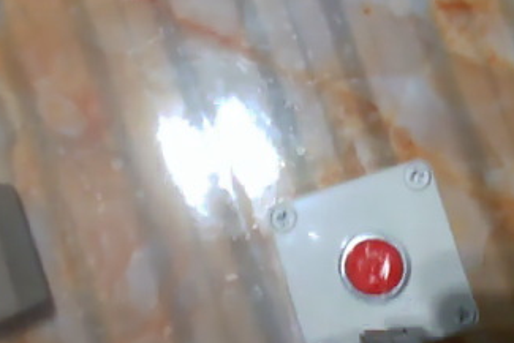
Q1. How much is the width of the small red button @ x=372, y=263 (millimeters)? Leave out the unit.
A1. 24

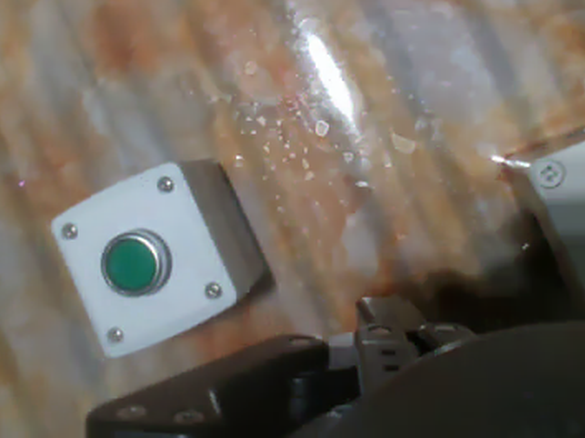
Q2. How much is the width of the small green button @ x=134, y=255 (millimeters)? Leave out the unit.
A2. 29

